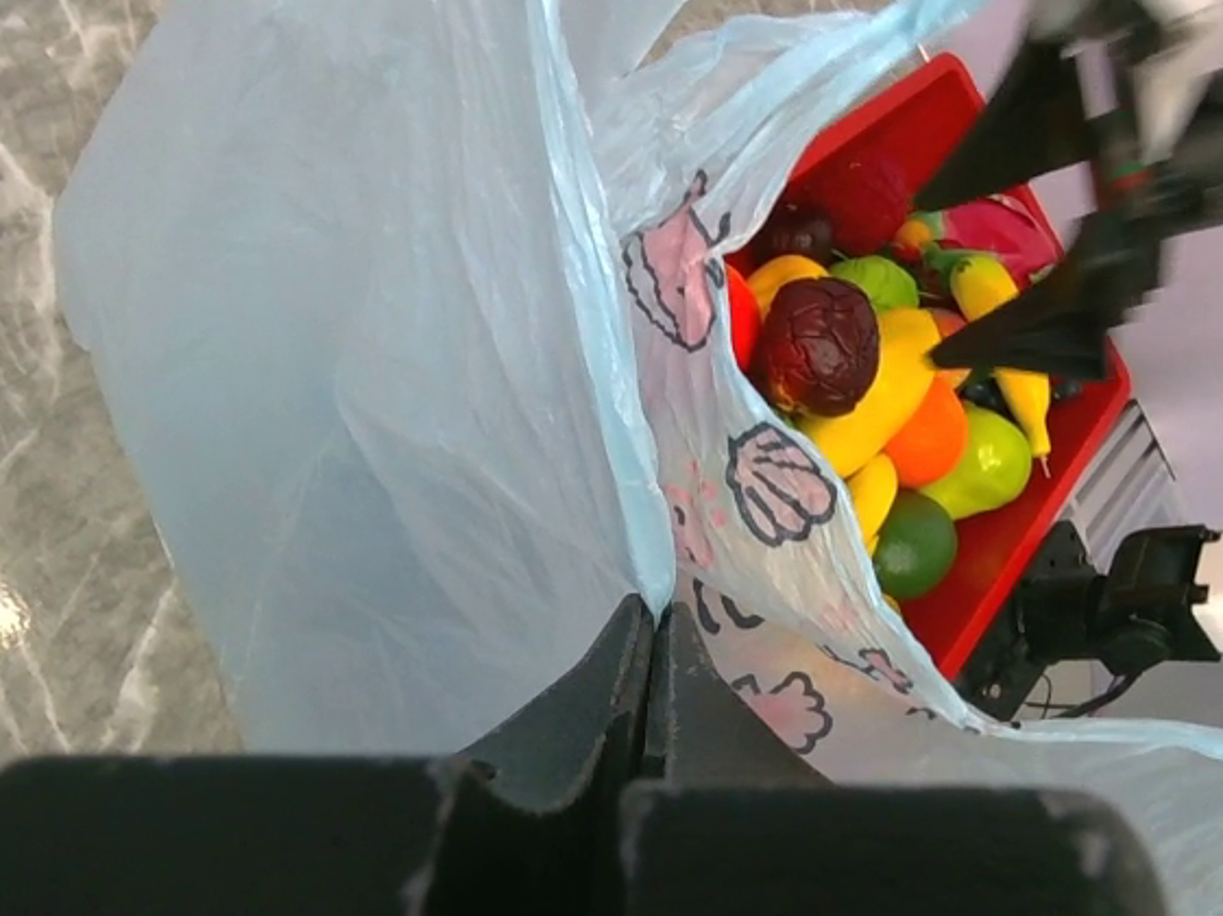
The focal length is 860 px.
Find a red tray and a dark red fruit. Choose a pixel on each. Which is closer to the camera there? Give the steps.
Red tray: at (918, 118), depth ≈ 60.2 cm
Dark red fruit: at (816, 352), depth ≈ 41.7 cm
Compare the depths: 41.7 < 60.2
Closer: dark red fruit
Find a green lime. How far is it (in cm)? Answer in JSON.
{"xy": [918, 544], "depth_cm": 51.3}
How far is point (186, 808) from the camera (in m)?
0.033
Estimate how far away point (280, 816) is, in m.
0.033
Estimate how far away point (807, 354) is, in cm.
41.6
